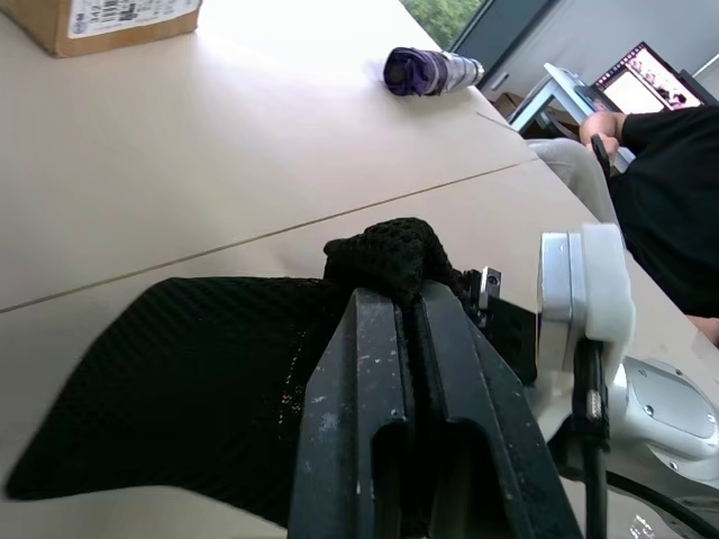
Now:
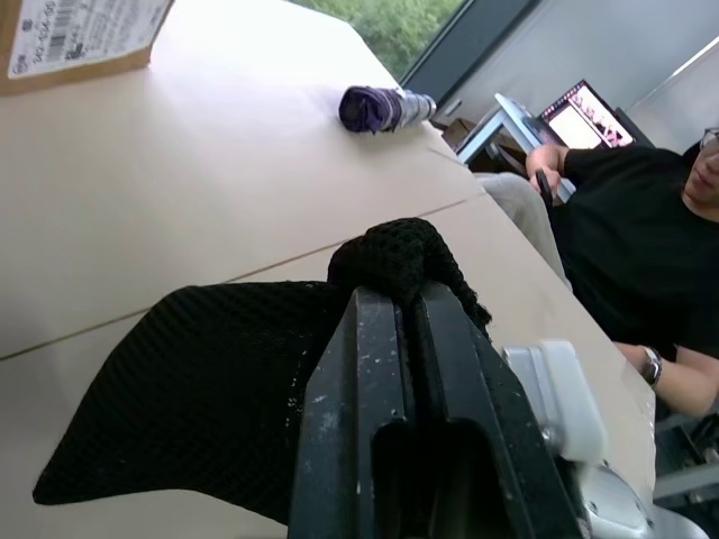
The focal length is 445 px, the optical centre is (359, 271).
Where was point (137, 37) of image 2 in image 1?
[184, 1]
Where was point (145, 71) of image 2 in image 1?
[192, 35]
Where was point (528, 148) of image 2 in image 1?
[581, 119]
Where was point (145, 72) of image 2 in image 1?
[192, 36]
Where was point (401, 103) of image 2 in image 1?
[447, 65]
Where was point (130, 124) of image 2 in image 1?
[181, 84]
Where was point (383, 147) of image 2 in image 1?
[429, 111]
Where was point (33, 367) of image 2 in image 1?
[98, 301]
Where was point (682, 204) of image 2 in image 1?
out of view
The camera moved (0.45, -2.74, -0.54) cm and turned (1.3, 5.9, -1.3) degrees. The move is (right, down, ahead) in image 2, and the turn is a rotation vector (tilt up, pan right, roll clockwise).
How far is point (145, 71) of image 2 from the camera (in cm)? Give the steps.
Match in image 1: (192, 35)
Lens distortion: small
With the camera's turn undone = (192, 35) rotated by (-1.3, -5.9, 1.3) degrees = (145, 33)
Parallax in y = 33 - 71 = -38 px
Pixels from centre = 33 - 271 = -238 px
Depth = (focal length * move down - pixels from centre * move ahead) / parallax = (445 * (-2.74) - (-238) * (-0.54)) / (-38) = (-1219.3 - 128.52) / (-38) = -1347.82 / (-38) = 35.5 cm
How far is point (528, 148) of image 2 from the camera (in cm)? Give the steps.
Match in image 1: (581, 119)
Lens distortion: small
With the camera's turn undone = (581, 119) rotated by (-1.3, -5.9, 1.3) degrees = (528, 141)
Parallax in y = 141 - 148 = -7 px, too small to triangulate
Depth by eye ~ 159.1 cm
